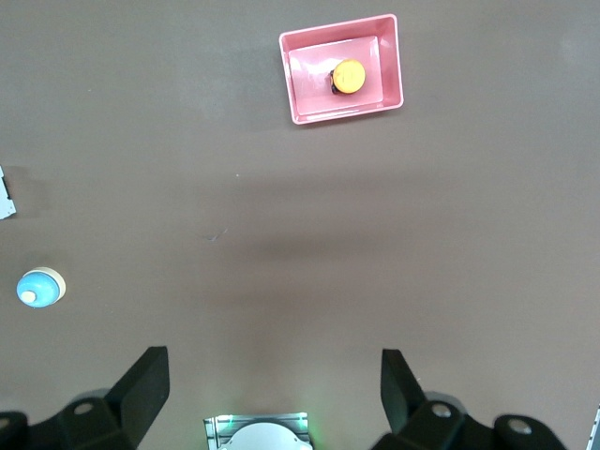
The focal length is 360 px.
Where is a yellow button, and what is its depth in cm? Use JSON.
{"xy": [349, 77], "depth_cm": 44.3}
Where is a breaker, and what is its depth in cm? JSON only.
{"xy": [7, 196], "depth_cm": 54.2}
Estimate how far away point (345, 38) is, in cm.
49.5
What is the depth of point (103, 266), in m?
0.590
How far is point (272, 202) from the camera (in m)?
0.567
